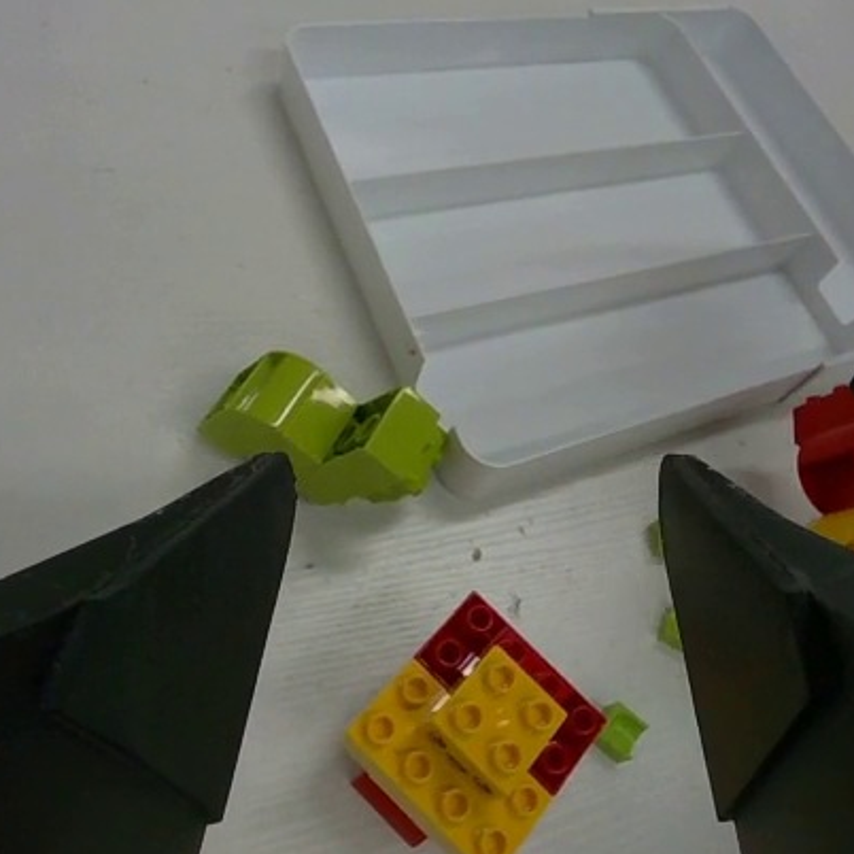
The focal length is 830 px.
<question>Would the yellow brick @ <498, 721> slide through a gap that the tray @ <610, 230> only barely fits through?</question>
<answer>yes</answer>
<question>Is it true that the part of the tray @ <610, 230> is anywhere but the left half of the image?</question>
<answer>yes</answer>
